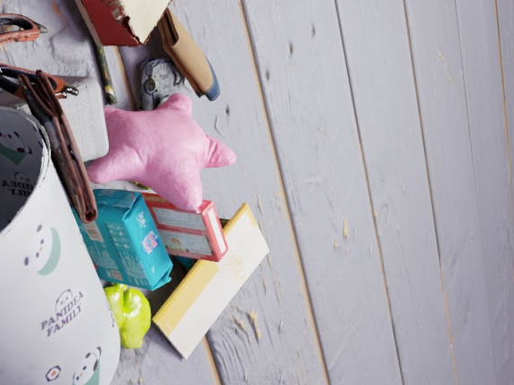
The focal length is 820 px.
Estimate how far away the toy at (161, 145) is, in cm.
95.8
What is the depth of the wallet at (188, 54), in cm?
107.9
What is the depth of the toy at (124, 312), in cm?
104.9
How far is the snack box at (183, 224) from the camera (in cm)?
99.8
